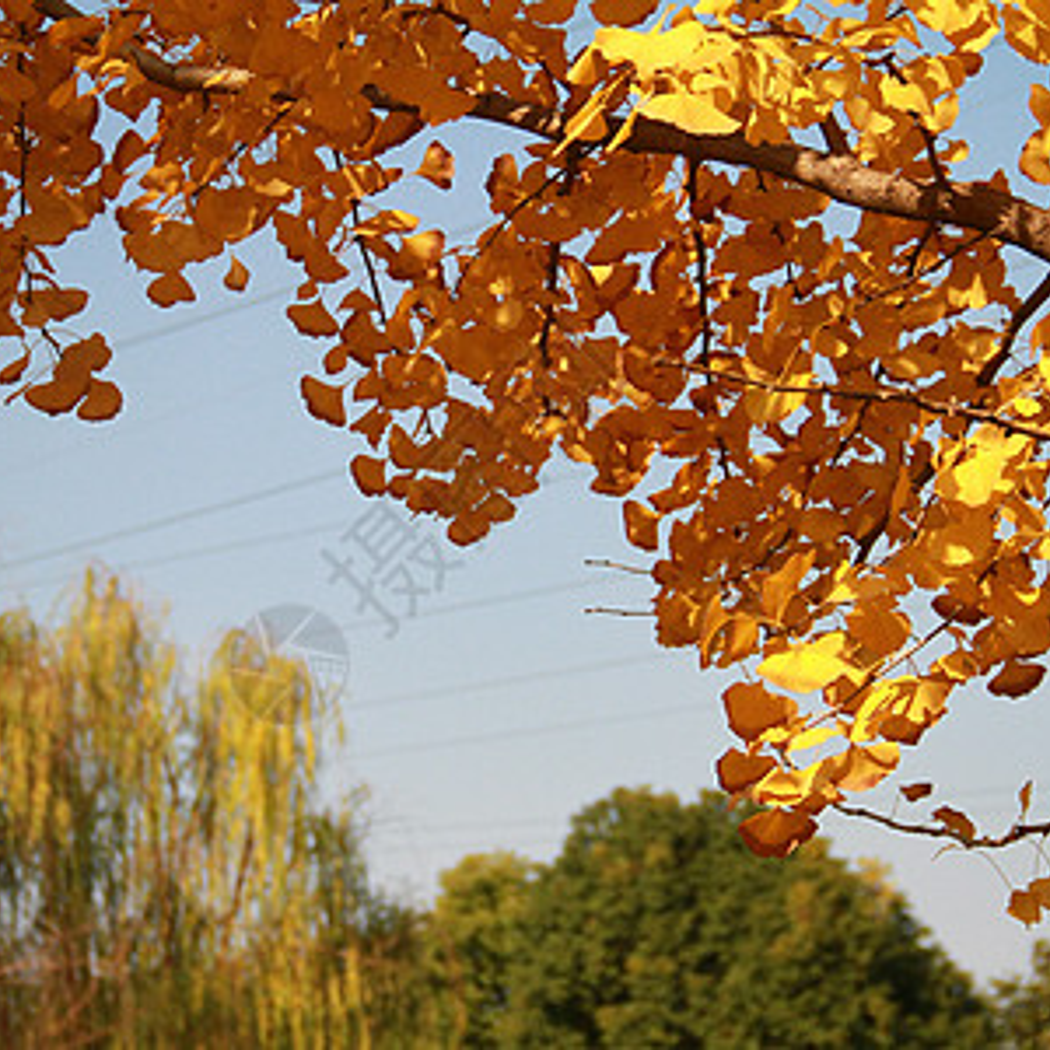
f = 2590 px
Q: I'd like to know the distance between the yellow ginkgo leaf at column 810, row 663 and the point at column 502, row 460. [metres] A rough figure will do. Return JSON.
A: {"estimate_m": 0.6}
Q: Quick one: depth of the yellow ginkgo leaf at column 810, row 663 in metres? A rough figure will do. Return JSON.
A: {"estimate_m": 1.8}
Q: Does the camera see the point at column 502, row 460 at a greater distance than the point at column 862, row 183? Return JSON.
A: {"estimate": true}
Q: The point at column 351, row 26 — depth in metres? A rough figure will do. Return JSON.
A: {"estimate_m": 2.0}
